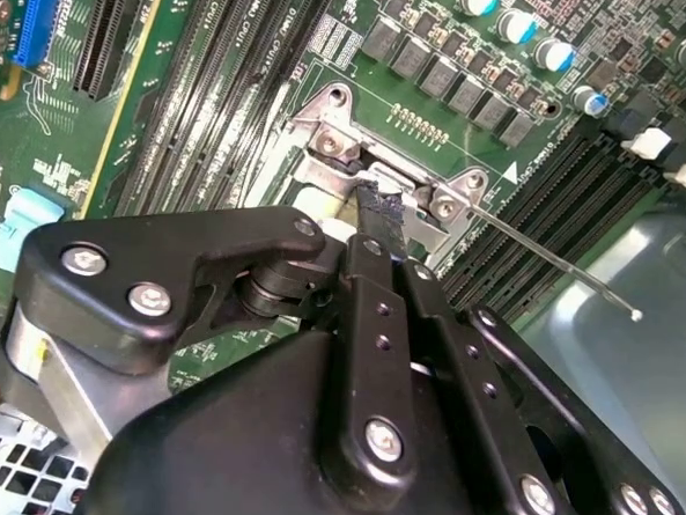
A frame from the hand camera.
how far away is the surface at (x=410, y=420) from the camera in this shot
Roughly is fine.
~68 millimetres

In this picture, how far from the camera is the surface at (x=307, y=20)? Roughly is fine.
~130 millimetres

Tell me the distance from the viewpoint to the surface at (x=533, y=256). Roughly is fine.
~176 millimetres

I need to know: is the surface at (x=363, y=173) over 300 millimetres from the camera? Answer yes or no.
No

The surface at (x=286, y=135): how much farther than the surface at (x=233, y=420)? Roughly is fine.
~88 millimetres

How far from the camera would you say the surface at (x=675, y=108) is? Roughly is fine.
~148 millimetres

